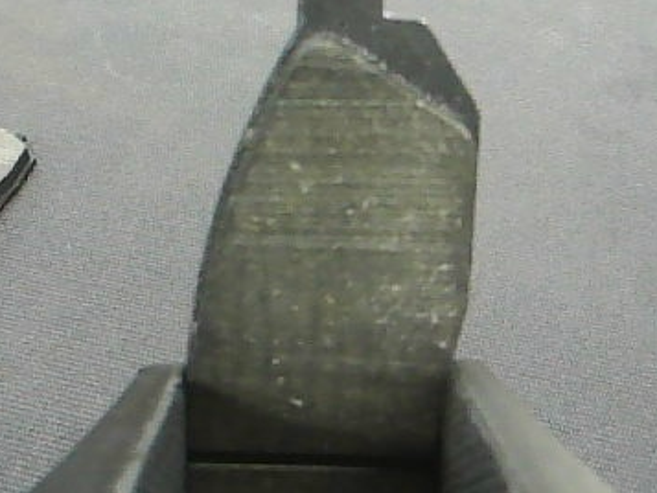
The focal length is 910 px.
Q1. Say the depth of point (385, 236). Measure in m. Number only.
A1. 0.111

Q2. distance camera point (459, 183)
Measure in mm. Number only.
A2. 112

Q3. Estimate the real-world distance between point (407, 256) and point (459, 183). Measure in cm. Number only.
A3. 1.1

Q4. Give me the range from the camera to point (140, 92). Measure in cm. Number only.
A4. 50.9

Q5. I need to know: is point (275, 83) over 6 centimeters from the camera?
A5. yes

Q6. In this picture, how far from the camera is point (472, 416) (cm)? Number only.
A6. 10.3

